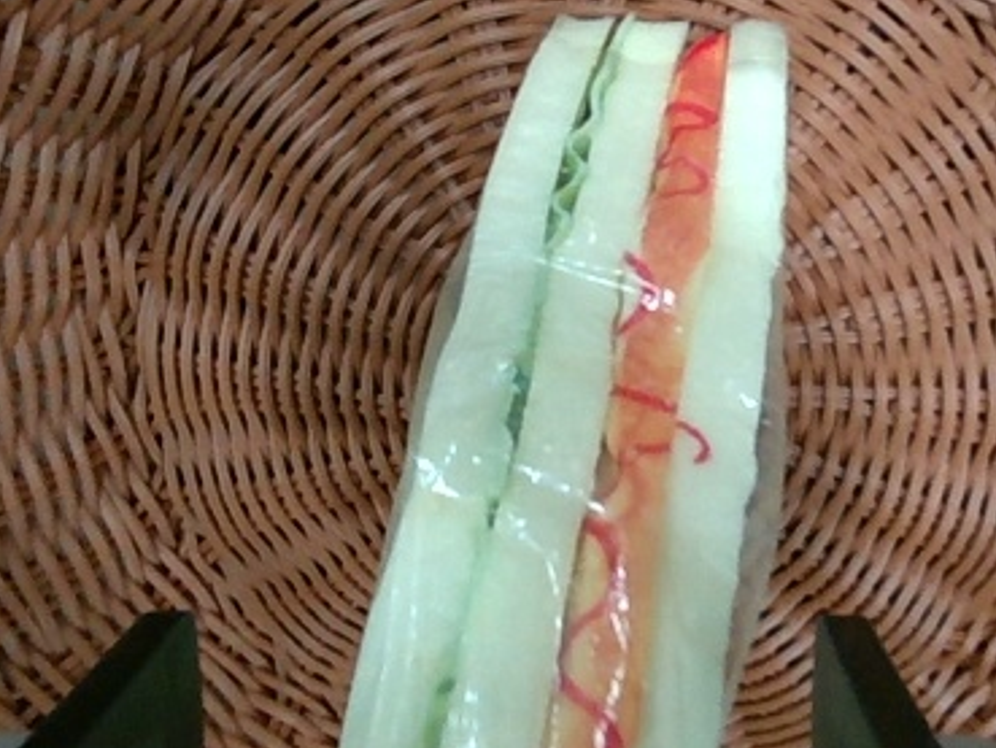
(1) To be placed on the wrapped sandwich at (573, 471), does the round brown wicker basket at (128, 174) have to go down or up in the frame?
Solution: Down.
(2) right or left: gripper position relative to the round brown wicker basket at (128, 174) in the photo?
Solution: Right.
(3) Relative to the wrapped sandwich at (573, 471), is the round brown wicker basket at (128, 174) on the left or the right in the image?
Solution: Left.
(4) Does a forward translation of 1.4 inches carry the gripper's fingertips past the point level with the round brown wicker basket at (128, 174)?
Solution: No.
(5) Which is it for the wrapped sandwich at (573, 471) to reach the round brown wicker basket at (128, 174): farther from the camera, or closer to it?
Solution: Farther.
